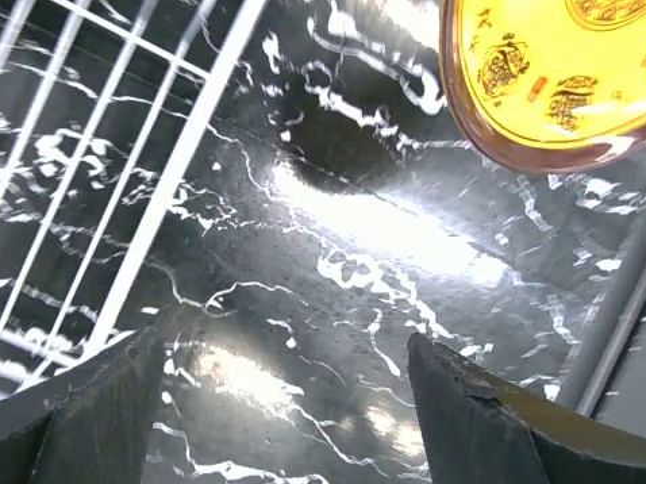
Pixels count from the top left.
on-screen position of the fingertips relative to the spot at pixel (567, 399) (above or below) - Above.
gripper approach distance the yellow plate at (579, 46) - 9.3 cm.
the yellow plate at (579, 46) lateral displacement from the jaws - 9.9 cm to the right.
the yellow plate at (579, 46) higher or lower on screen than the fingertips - Higher.
